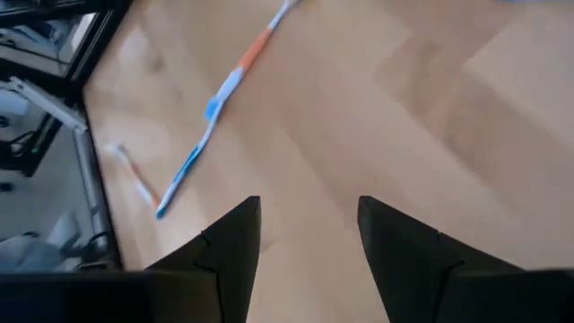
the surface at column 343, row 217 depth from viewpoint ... 24.0 centimeters
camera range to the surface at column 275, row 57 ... 31.1 centimeters
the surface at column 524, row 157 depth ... 17.8 centimeters
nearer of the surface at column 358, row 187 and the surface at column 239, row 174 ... the surface at column 358, row 187
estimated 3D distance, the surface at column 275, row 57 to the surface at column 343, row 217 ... 18.2 centimeters
